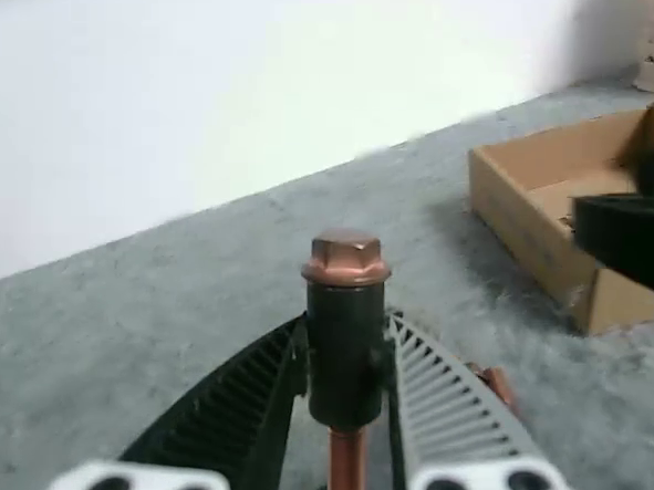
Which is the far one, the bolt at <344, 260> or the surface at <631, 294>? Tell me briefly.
It would be the surface at <631, 294>.

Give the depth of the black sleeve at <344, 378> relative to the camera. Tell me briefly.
13 centimetres, roughly.

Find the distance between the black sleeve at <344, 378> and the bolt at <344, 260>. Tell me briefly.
Roughly 3 centimetres in a straight line.

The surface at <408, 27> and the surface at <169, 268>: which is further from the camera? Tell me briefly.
The surface at <408, 27>, it's more distant.

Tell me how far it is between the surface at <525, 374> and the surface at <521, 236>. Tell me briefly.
Close to 10 centimetres.

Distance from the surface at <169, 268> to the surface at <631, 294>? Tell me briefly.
~32 centimetres

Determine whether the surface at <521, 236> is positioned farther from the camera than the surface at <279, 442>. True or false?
true

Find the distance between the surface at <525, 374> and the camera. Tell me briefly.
Maybe 25 centimetres.

